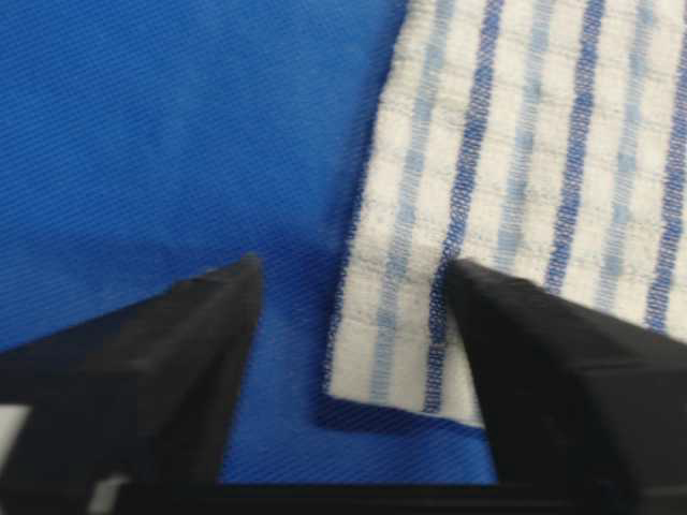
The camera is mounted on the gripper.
### What's the spatial distance between the spot at [156, 20] and the towel at [516, 161]? I need it in metres. Leave out the unit.
0.094

### Measure the spot at [126, 142] to the spot at [496, 297], straight line. I need it in metres. Leave out the unit.
0.093

### What depth does the camera see the towel at [516, 161] at? I need it in metres. Leave out the unit.
0.167

